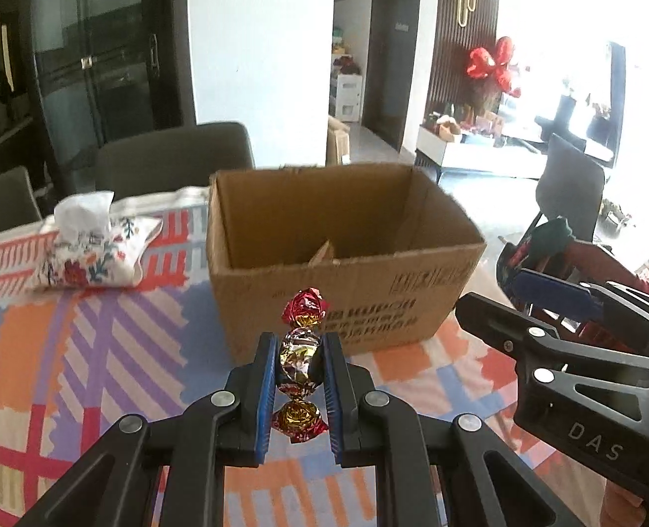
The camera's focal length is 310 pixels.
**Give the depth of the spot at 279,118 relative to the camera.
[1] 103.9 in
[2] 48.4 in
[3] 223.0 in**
2

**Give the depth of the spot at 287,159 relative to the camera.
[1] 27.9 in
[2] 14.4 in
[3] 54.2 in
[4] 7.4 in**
3

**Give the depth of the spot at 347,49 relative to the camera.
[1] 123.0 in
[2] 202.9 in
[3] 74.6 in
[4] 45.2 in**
1

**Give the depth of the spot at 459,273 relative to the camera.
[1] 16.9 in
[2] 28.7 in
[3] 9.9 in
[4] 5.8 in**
3

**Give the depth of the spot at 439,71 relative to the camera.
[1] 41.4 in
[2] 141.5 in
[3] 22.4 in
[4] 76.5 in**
4

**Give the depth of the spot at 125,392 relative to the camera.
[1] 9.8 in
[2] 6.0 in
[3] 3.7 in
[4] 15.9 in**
1

